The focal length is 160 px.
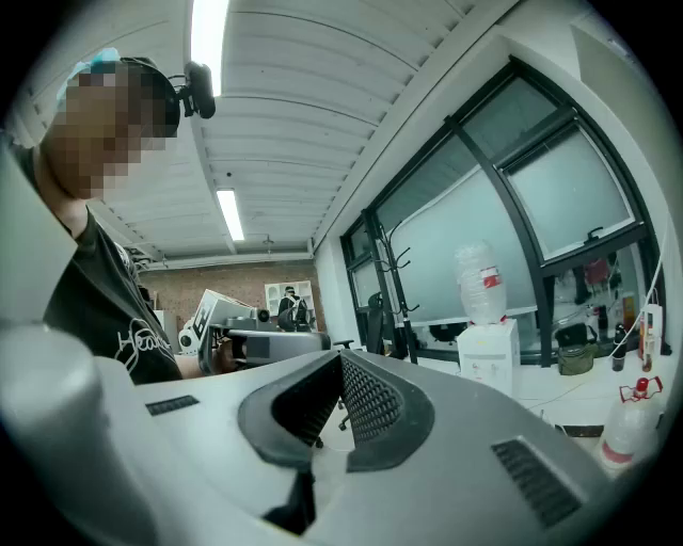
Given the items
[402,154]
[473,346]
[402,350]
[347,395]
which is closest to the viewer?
[347,395]

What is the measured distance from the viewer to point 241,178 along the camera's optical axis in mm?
1689

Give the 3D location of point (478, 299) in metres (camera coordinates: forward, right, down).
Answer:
(0.712, 0.773, 0.157)

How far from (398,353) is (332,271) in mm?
1890

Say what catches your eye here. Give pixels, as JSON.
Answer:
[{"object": "dispenser", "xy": [488, 357]}]

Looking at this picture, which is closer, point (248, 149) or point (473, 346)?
point (473, 346)

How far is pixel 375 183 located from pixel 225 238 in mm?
2648

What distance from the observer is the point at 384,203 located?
2.300 meters

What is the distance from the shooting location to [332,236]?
3312 millimetres

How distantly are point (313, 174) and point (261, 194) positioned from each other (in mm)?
789

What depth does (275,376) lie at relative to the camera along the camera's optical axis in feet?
0.222

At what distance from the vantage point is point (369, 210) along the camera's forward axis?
2568 mm

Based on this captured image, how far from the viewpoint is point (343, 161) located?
1908 mm

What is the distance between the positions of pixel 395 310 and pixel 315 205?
6.972 feet

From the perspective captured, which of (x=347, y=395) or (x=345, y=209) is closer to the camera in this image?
(x=347, y=395)

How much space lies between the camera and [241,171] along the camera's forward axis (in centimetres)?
159.1

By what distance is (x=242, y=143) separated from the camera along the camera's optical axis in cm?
127.0

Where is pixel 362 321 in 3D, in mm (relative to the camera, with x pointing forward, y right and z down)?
(2849, 444, 936)
